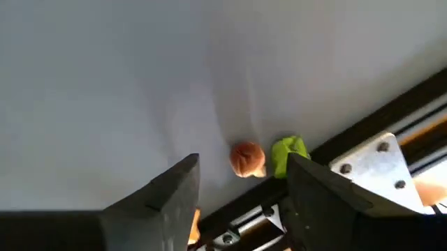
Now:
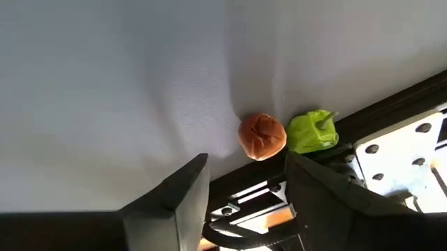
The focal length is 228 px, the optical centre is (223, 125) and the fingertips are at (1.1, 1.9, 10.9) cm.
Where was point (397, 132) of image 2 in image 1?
[362, 152]
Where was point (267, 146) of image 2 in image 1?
[249, 163]
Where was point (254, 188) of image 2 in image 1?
[250, 214]
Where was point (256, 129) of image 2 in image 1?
[240, 151]
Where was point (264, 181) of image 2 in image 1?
[258, 206]
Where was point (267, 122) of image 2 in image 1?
[249, 146]
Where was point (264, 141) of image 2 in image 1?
[246, 160]
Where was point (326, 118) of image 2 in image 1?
[296, 140]
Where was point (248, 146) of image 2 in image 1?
[235, 166]
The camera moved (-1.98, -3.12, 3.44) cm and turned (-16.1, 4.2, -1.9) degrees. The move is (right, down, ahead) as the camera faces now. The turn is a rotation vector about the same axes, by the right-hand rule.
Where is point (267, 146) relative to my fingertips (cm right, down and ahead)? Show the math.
Same point in image 1: (249, 163)
Lens distortion: small
With the camera's turn undone = (249, 163) rotated by (16.1, -4.2, 1.9) degrees = (232, 99)
Shift in y = 99 - 146 = -47 px
Pixels from centre = 99 - 125 = -26 px
Depth = (focal length * move down - pixels from centre * move ahead) / shift = (228 * (-3.12) - (-26) * 3.44) / (-47) = (-711.36 - (-89.44)) / (-47) = -621.92 / (-47) = 13.2 cm
Right of the camera = (x - centre x) * depth / focal length = (267 - 223) * 13.2 / 228 = 2.5 cm
Down from the camera = (y - centre y) * depth / focal length = (146 - 125) * 13.2 / 228 = 1.2 cm
Offset = (right, down, depth) - fingertips = (2.5, 1.2, 13.2) - (1.1, 1.9, 10.9) = (1.4, -0.7, 2.3) cm
Is that point where the fingertips would close? no
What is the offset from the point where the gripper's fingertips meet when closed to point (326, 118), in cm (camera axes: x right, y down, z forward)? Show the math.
Same point in image 1: (296, 140)
Lens distortion: small
With the camera's turn undone = (296, 140) rotated by (16.1, -4.2, 1.9) degrees = (280, 78)
Shift in x = 280 - 326 = -46 px
Pixels from centre = 280 - 223 = 57 px
Depth = (focal length * move right - pixels from centre * move ahead) / shift = (228 * (-1.98) - 57 * 3.44) / (-46) = (-451.44 - 196.08) / (-46) = -647.52 / (-46) = 14.1 cm
Right of the camera = (x - centre x) * depth / focal length = (326 - 223) * 14.1 / 228 = 6.4 cm
Down from the camera = (y - centre y) * depth / focal length = (118 - 125) * 14.1 / 228 = -0.4 cm
Offset = (right, down, depth) - fingertips = (6.4, -0.4, 14.1) - (1.1, 1.9, 10.9) = (5.3, -2.3, 3.2) cm
Is that point where the fingertips would close? no
